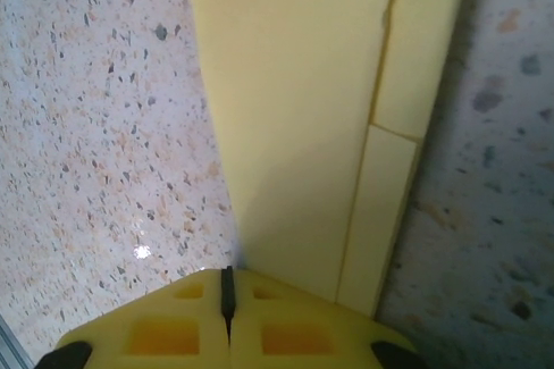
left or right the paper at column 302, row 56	right
